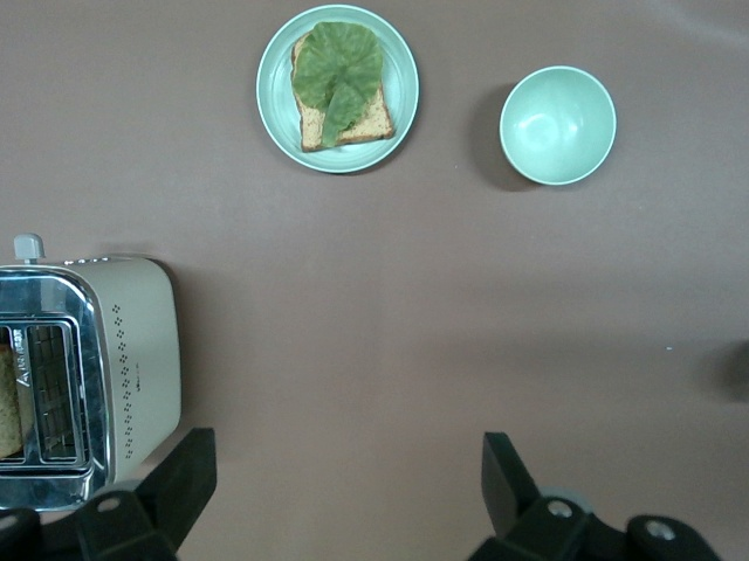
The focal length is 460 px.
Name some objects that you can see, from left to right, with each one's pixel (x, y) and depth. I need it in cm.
1. white and chrome toaster: [90, 369]; 43.8 cm
2. mint green plate: [279, 113]; 56.7 cm
3. green lettuce leaf: [339, 64]; 54.2 cm
4. bread slice: [376, 123]; 55.5 cm
5. mint green bowl: [558, 124]; 56.3 cm

